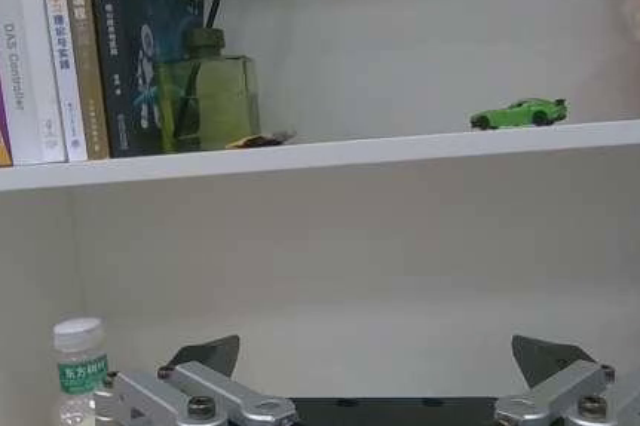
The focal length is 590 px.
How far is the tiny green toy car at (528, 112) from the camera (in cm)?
50.2
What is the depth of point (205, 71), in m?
0.560
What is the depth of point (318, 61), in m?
0.679
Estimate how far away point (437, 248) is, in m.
0.706
